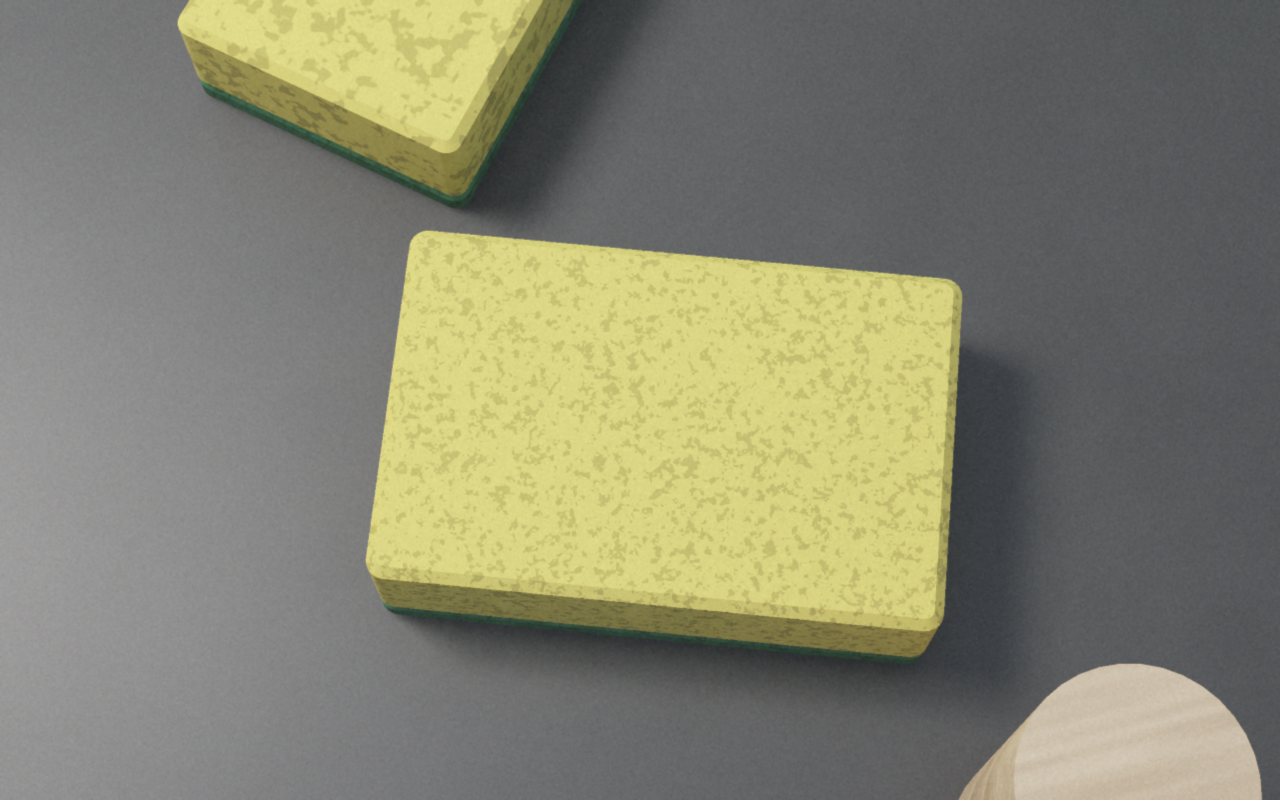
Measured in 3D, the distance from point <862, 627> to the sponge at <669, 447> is 5.1 centimeters.
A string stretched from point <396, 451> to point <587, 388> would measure 3.9 centimeters.
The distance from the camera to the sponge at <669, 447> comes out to 44.5 centimeters.
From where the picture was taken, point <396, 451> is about 44.5 centimeters away.
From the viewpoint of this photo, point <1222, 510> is 47.7 centimeters away.
